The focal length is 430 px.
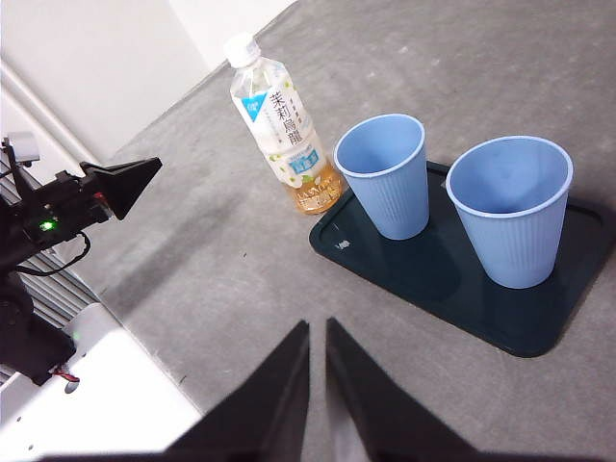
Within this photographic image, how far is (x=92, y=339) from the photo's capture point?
524 mm

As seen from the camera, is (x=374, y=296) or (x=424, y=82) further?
(x=424, y=82)

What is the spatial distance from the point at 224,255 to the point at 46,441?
0.265 meters

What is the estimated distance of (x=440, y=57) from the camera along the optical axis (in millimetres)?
626

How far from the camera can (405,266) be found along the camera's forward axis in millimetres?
419

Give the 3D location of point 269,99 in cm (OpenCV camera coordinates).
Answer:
(-4.3, -12.3, 41.2)

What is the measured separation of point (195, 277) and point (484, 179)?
1.132 feet

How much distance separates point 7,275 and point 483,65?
1.993 feet

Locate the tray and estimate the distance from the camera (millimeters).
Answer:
(433, 279), 398 millimeters

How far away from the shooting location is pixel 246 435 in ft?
0.230

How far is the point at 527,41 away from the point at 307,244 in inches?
15.75

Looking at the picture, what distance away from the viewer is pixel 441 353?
357mm

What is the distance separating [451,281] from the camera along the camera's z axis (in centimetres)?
39.0

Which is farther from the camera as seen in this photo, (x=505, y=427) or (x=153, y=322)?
(x=153, y=322)

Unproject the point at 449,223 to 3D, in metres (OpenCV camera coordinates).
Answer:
(0.133, -0.006, 0.433)

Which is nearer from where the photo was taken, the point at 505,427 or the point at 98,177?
the point at 505,427

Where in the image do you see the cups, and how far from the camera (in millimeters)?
[385,172], 360 millimeters

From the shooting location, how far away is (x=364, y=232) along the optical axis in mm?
466

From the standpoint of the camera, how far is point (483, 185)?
356mm
